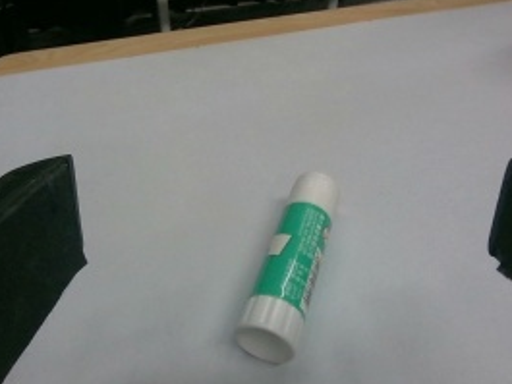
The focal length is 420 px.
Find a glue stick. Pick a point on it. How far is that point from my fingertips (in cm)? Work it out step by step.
Where the fingertips would meet: pixel (281, 184), depth ≈ 11.4 cm
Glue stick: pixel (269, 329), depth ≈ 15.9 cm
Forward = object depth - fingertip depth = 15.9 - 11.4 = 4.5 cm
Right of the fingertips ≈ -0.1 cm
Down from the fingertips ≈ 5.8 cm
Total distance = √(forward² + right² + down²) = √(4.5² + (-0.1)² + 5.8²) = 7.3 cm
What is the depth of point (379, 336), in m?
0.182
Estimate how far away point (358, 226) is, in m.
0.231
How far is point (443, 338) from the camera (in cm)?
18.1
